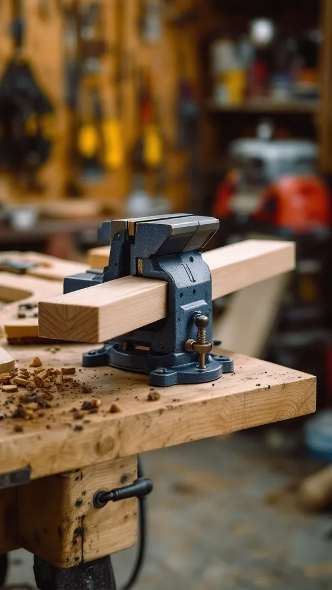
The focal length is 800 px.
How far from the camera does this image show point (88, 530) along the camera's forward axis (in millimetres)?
1141

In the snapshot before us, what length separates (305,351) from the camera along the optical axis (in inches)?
148

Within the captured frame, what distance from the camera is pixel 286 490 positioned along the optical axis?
10.5 feet

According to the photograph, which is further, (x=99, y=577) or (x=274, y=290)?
(x=274, y=290)

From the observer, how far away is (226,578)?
2559 mm

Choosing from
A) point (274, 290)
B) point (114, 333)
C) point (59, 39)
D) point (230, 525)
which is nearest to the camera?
point (114, 333)

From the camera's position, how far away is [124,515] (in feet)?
3.93

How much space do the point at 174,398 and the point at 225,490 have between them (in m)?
2.16

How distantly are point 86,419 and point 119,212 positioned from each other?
10.8ft

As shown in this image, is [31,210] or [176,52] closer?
[31,210]

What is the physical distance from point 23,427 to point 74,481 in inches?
5.2

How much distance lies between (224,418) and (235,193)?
310 centimetres

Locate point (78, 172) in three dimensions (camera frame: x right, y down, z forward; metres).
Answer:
(-0.51, -0.72, 4.68)

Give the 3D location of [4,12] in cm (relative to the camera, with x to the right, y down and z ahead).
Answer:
(-87, -151, 428)

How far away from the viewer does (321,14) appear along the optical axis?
14.7 feet

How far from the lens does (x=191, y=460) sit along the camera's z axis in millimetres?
3506

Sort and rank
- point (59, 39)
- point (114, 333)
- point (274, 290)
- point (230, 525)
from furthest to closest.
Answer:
point (59, 39) → point (274, 290) → point (230, 525) → point (114, 333)

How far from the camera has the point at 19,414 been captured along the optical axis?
1.06m

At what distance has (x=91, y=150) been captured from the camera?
4625 mm

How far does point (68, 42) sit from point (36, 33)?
0.19 meters

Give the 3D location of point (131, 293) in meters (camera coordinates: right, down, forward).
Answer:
(-0.05, 0.00, 1.15)

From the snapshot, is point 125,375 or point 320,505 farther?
point 320,505

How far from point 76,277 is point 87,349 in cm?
16
